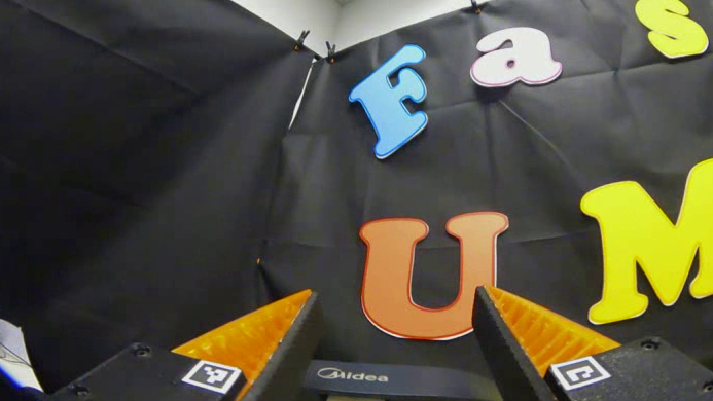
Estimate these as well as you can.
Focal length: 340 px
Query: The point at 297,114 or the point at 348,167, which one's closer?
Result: The closer one is the point at 348,167.
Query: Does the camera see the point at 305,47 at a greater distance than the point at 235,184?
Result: yes
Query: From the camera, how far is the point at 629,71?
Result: Roughly 17.3 inches.
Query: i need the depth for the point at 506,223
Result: I'd say 21.9 inches.
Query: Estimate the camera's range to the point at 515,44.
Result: About 24.8 inches.
